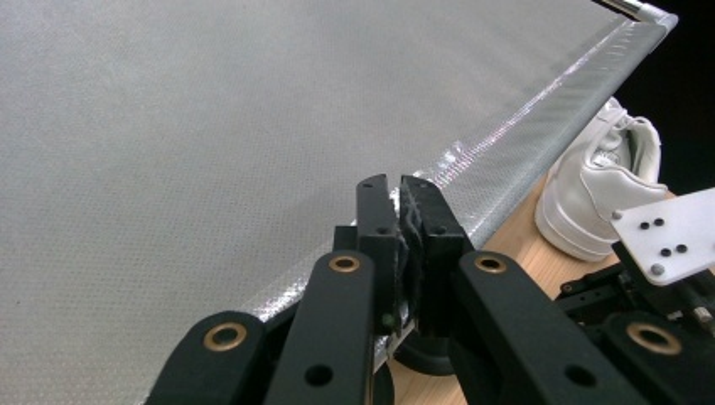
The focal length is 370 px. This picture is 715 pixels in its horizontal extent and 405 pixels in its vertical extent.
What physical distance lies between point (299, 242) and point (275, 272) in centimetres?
1.6

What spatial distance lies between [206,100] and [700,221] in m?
0.272

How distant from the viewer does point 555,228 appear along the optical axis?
363mm

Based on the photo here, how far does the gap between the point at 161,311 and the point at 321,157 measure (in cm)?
9.0

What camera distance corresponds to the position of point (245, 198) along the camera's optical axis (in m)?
0.140

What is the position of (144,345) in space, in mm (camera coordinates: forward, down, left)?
(97, 38, 57)

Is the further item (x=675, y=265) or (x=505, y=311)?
(x=675, y=265)

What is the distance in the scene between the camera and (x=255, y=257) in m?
0.119

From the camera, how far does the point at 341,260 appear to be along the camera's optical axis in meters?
0.077

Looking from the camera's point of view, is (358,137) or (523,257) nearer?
(358,137)

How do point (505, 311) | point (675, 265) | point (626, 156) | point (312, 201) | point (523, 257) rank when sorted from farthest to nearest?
point (626, 156) → point (523, 257) → point (675, 265) → point (312, 201) → point (505, 311)

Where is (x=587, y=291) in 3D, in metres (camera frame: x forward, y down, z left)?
(0.264, 0.064, -0.167)

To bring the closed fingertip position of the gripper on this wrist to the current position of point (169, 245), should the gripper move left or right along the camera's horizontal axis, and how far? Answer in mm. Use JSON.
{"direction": "left", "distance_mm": 70}

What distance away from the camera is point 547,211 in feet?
1.218

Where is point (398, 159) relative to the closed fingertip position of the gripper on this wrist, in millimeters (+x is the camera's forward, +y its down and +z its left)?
(54, -27, -9)

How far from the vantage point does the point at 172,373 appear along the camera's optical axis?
0.167ft

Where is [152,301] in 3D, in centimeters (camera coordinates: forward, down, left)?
(10.2, 2.8, 5.7)

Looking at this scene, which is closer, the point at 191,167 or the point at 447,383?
the point at 191,167

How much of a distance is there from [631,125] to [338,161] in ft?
1.245

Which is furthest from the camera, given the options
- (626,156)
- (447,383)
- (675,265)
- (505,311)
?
(626,156)

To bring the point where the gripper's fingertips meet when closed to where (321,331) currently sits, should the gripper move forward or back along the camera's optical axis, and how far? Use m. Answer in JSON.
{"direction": "back", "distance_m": 0.056}

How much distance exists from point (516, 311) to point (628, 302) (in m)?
0.242

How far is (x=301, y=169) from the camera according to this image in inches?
6.26

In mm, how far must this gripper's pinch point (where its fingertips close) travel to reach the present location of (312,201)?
43

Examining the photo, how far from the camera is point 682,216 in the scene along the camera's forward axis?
21.0 centimetres

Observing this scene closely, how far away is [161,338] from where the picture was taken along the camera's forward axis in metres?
0.097

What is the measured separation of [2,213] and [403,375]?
25.2 centimetres
